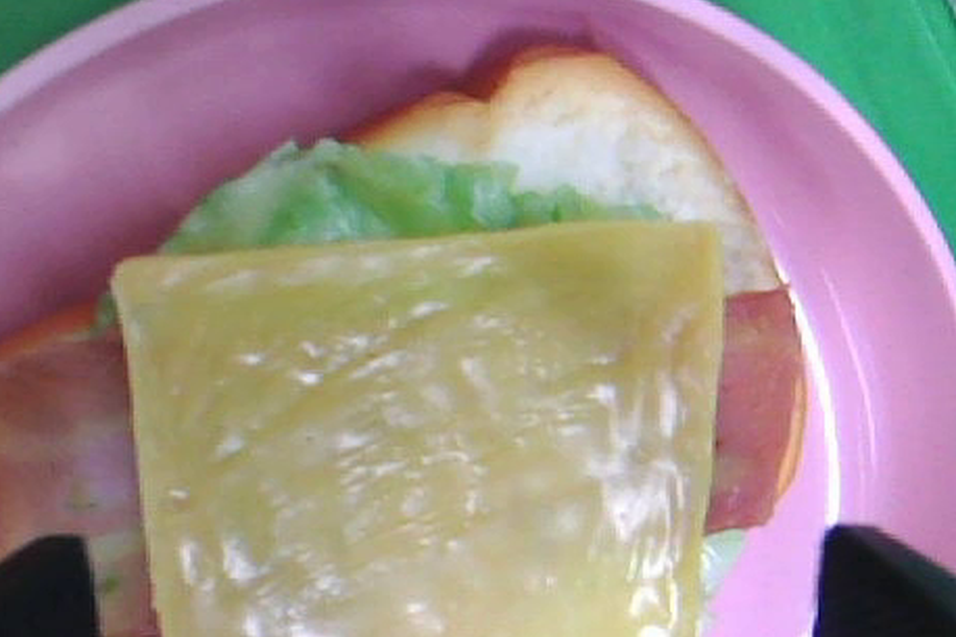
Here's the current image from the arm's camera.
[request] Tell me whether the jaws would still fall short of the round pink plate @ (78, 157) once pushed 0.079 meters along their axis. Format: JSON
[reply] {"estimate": false}
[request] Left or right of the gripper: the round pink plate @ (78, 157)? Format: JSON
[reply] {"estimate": "left"}
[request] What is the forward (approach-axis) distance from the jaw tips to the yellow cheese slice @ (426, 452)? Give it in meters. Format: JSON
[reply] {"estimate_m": 0.038}
